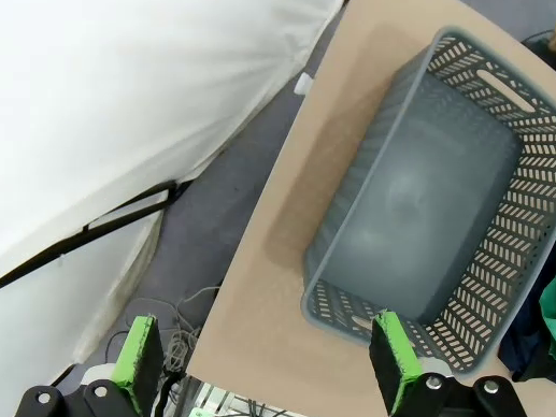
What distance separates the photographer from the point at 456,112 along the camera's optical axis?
1.434 feet

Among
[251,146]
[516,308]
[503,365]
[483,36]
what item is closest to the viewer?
[516,308]

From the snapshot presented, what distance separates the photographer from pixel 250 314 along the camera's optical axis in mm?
473

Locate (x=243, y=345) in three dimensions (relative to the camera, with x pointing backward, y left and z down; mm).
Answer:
(-480, 45, 176)

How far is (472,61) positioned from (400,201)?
0.19 meters

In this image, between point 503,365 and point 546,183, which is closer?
point 546,183

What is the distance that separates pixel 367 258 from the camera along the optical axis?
1.523 feet

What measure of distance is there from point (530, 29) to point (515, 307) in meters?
1.50

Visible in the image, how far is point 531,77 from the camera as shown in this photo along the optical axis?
43.4cm

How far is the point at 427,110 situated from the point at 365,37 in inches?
4.53

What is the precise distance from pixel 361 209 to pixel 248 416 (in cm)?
45.1

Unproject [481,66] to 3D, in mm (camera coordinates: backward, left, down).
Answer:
(-338, -204, -144)

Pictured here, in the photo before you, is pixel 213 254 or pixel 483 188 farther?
pixel 213 254

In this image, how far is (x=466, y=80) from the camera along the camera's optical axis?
0.39 meters

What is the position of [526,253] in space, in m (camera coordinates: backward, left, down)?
(-0.373, -0.277, 0.050)

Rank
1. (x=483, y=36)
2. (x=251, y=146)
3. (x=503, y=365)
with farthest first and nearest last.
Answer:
1. (x=251, y=146)
2. (x=503, y=365)
3. (x=483, y=36)

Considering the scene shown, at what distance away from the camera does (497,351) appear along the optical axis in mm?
501

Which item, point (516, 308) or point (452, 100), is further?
point (452, 100)

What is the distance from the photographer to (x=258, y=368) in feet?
1.59

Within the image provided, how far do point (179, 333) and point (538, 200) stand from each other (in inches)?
47.51

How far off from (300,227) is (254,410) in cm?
38.9

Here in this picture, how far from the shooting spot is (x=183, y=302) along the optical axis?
1.30 metres

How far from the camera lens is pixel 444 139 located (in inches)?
17.41
